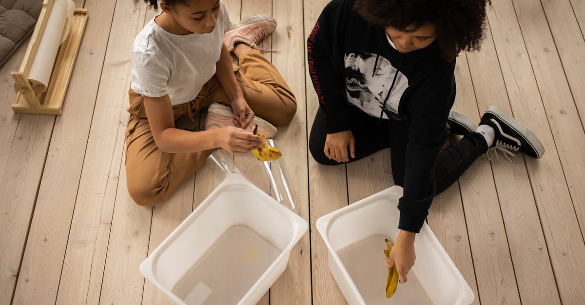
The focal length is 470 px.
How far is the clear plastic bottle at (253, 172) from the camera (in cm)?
149.0
